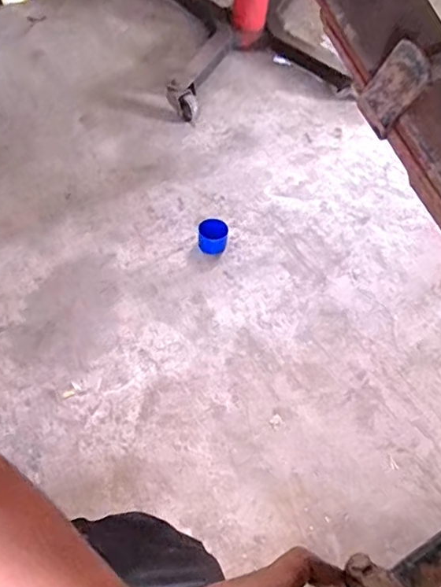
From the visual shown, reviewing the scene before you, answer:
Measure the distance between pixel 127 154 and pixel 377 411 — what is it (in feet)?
2.858

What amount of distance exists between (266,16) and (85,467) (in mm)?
1427

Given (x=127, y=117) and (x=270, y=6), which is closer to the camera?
(x=127, y=117)

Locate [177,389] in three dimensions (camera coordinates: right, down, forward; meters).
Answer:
(-0.078, 0.173, 0.940)

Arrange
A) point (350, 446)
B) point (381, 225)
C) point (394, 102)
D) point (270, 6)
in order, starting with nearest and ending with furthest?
1. point (394, 102)
2. point (350, 446)
3. point (381, 225)
4. point (270, 6)

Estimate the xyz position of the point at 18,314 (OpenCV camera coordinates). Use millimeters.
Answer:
(-399, 41, 1025)

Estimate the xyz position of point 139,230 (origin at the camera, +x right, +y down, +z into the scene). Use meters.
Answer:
(-0.181, -0.141, 1.175)

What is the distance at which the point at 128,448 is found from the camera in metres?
0.864

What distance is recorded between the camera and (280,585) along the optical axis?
30.8cm

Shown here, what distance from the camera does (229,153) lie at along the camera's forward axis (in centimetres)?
139.3

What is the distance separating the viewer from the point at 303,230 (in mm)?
1219

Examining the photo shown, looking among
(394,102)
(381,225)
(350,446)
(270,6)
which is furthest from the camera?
(270,6)

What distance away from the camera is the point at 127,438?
87.4cm

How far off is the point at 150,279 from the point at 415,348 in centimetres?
54.9

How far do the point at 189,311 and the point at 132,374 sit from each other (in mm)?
180

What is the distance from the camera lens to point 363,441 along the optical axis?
0.907 meters

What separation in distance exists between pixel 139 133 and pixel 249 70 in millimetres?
475

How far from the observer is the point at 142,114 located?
1.382 m

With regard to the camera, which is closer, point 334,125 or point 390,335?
point 390,335

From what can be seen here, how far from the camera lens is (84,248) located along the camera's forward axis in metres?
1.141

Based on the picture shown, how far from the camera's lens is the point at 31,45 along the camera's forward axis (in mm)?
1556

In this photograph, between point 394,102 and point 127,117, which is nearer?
point 394,102

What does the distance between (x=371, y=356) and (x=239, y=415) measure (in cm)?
29.0
